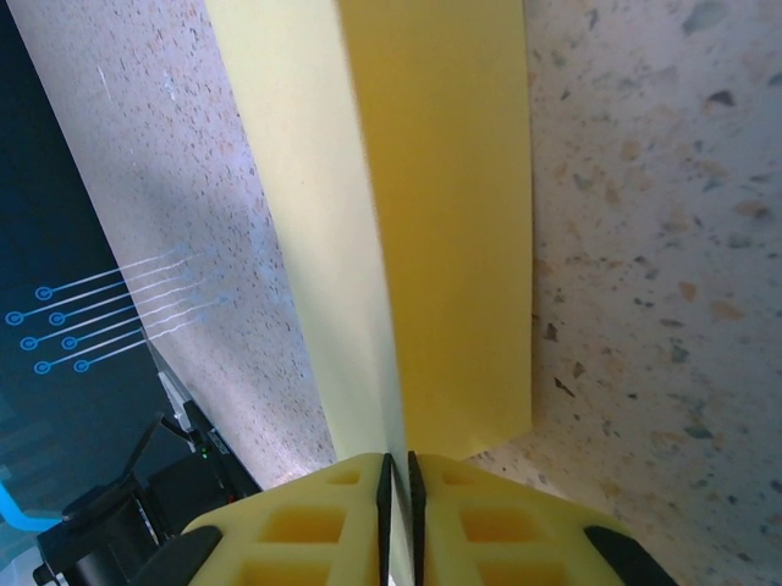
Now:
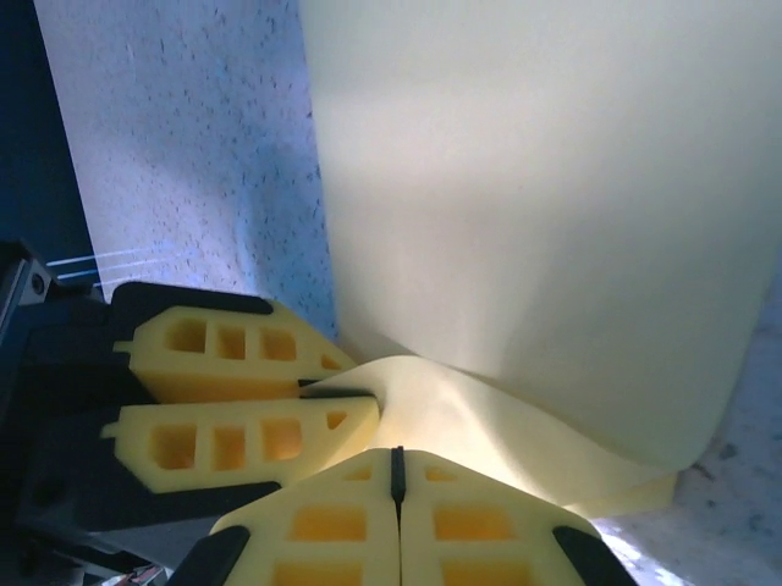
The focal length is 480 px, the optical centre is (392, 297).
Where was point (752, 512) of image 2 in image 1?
[602, 419]
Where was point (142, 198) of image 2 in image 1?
[140, 208]
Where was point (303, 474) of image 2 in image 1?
moved
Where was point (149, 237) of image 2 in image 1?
[153, 244]
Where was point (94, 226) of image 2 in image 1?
[112, 240]
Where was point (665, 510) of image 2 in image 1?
[549, 429]
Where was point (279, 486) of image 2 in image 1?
moved
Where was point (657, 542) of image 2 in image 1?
[550, 457]
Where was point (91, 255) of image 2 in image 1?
[116, 268]
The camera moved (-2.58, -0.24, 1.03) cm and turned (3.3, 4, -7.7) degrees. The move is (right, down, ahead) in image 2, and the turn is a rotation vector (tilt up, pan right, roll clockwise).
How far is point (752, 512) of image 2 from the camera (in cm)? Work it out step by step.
Same point in image 1: (602, 419)
Lens distortion: small
With the camera's turn undone = (602, 419) rotated by (-3.3, -4, 7.7) degrees = (547, 470)
Disparity in x = 547 - 752 = -205 px
Pixels from centre = 547 - 392 = 155 px
Depth = (focal length · move right - pixels from centre · move ahead) / disparity = (480 · (-2.58) - 155 · 1.03) / (-205) = (-1238.4 - 159.65) / (-205) = -1398.05 / (-205) = 6.8 cm
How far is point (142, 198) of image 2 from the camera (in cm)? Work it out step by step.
Same point in image 1: (140, 208)
Lens distortion: small
With the camera's turn undone = (140, 208) rotated by (-3.3, -4, 7.7) degrees = (112, 197)
Disparity in x = 112 - 142 = -30 px
Pixels from centre = 112 - 392 = -280 px
Depth = (focal length · move right - pixels from centre · move ahead) / disparity = (480 · (-2.58) - (-280) · 1.03) / (-30) = (-1238.4 - (-288.4)) / (-30) = -950 / (-30) = 31.7 cm
